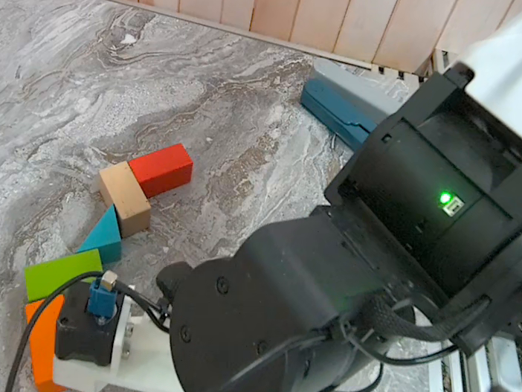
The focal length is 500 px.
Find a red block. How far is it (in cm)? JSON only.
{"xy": [161, 169], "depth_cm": 49.2}
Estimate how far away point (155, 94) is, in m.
0.60
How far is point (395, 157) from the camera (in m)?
0.22
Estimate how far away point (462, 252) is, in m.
0.20
